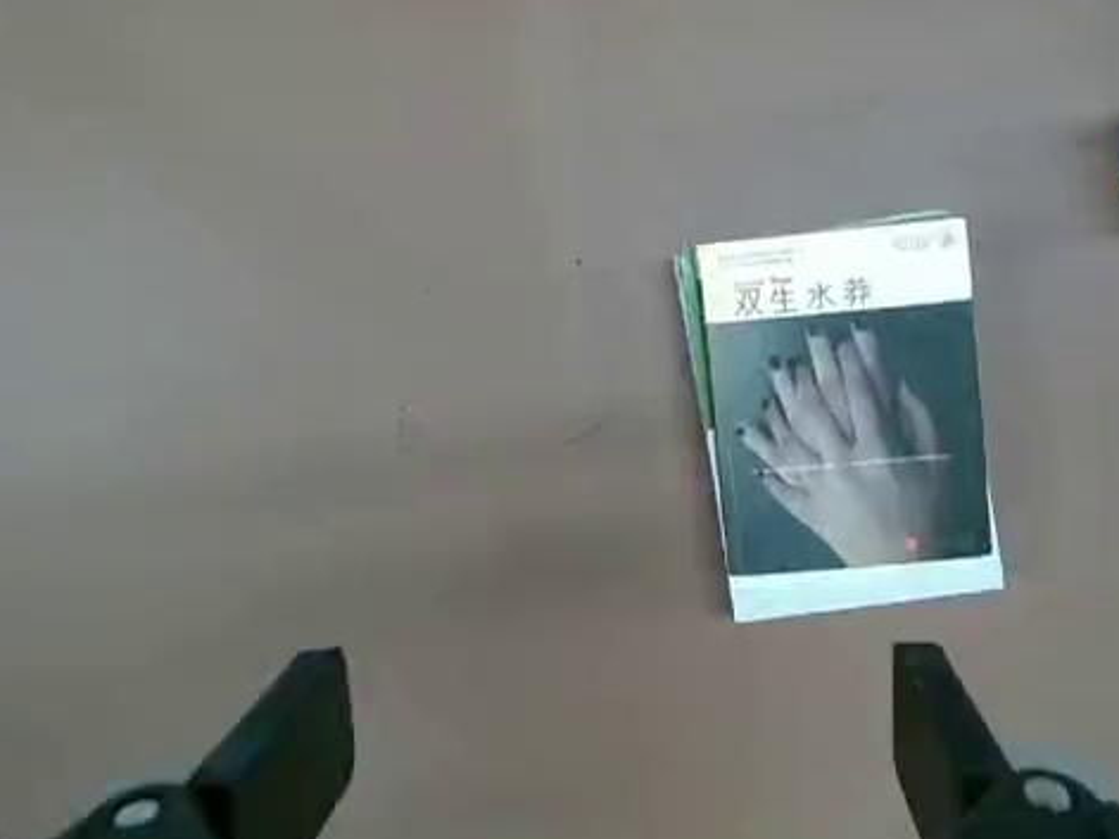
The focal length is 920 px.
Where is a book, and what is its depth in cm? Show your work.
Pixel: (832, 345)
Opposite edges: (818, 235), (870, 604)
Span in pixels = √((870 − 818)² + (604 − 235)²) = 373 px
True span ≈ 23.9 cm
Distance = focal length × true span / span in pixels = 920 × 23.9 / 373 = 58.9 cm
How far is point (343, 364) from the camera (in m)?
0.630
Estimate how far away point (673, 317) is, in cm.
62.8
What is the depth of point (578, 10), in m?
0.626
